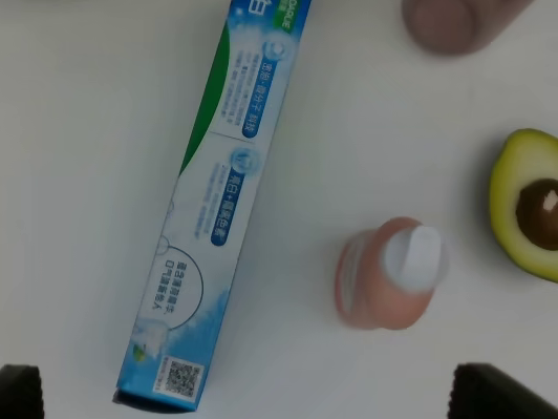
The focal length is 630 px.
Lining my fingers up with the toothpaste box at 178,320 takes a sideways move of 3cm to the left.
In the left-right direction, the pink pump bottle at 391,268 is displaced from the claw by 7cm to the right.
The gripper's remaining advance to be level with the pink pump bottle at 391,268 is 15cm.
